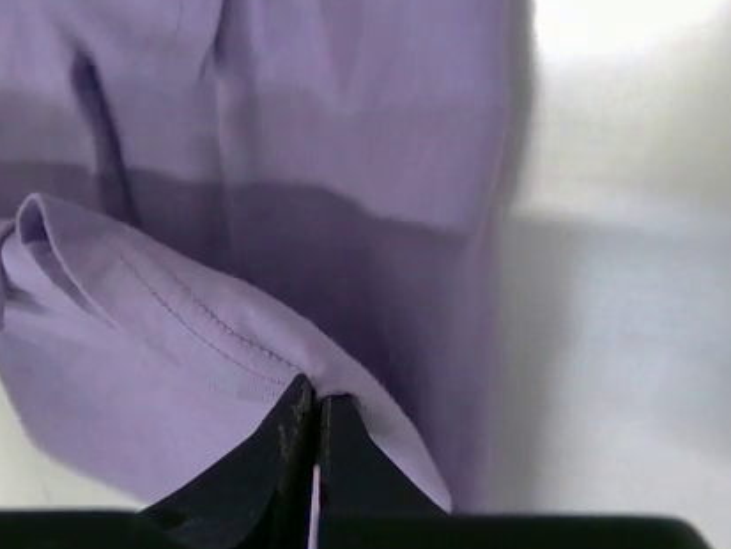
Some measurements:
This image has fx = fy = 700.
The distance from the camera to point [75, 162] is 0.258 m.
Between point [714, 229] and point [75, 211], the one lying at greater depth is point [75, 211].
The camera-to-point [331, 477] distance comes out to 0.089 m.
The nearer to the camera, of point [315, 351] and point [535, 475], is point [315, 351].
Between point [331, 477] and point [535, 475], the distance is 0.133 m.
